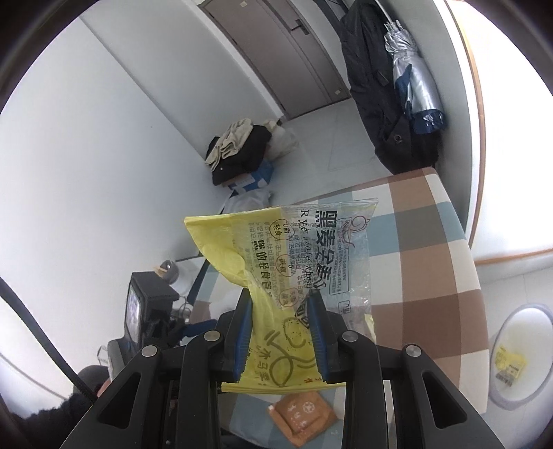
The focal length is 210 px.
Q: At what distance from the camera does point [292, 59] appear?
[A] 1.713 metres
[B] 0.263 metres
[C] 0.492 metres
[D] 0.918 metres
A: A
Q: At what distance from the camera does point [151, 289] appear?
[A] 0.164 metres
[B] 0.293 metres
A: A
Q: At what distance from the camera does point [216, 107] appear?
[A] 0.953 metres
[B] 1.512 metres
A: B
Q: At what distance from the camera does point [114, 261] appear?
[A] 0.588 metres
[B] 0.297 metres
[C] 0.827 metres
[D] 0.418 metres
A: C
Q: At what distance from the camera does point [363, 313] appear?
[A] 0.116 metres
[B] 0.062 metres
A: A
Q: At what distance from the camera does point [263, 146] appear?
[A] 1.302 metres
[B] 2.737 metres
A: A
